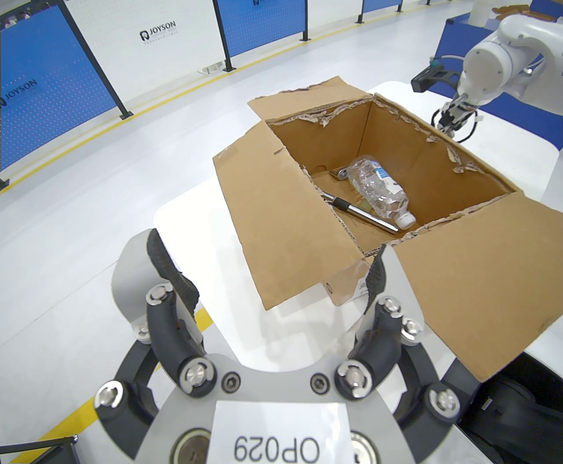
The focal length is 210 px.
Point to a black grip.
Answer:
(341, 204)

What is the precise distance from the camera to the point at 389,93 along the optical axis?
718 millimetres

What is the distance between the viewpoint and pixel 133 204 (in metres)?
1.415

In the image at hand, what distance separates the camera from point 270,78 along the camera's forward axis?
2343 millimetres

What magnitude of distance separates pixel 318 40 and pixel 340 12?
2.843 ft

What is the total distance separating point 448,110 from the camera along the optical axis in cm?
43.2

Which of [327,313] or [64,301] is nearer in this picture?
[327,313]

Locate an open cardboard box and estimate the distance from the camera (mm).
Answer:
(282, 207), 268 mm

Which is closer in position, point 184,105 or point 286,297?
point 286,297

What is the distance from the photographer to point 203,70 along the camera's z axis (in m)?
2.513

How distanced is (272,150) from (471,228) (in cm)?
27.0

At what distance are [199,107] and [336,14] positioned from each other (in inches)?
122.78

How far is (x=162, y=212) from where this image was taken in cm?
48.6

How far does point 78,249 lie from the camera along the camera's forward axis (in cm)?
124.9

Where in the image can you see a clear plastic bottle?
(380, 191)

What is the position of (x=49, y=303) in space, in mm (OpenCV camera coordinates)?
(-1229, 373, 1064)

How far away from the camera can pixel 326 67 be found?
239.4 centimetres

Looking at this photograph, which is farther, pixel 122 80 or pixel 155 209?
pixel 122 80

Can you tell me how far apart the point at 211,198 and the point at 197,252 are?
14.7 cm

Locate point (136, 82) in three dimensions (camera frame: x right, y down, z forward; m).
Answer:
(-1.446, -1.623, 2.104)
